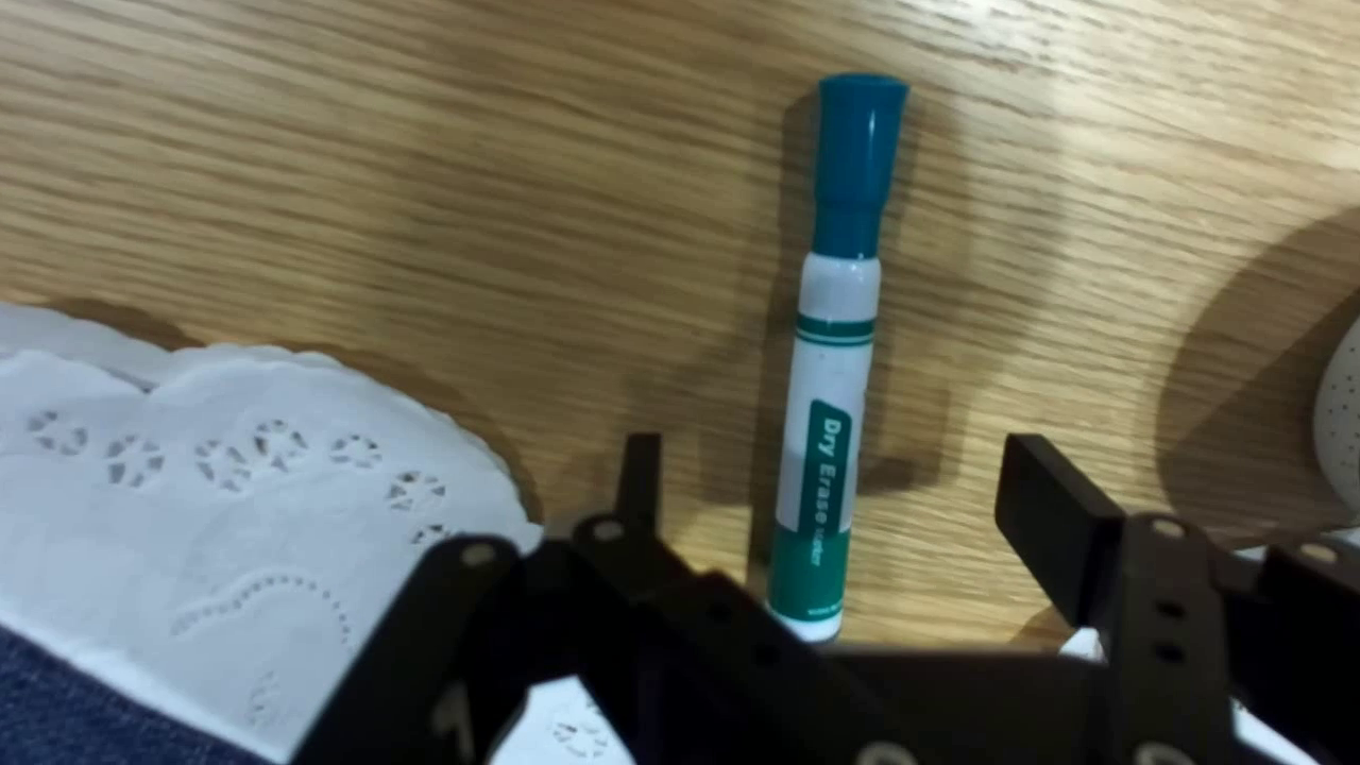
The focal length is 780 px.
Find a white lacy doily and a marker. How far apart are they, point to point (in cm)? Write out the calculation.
White lacy doily: pixel (234, 481), depth ≈ 18.4 cm
Marker: pixel (862, 97), depth ≈ 14.6 cm
Difference across the image ≈ 15.9 cm
Depth difference = 18.4 - 14.6 = 3.8 cm
Distance = √(difference across the image² + depth difference²) = √(15.9² + 3.8²) = 16.3 cm
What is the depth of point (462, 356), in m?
0.178
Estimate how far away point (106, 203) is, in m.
0.162
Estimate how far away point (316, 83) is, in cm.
15.5
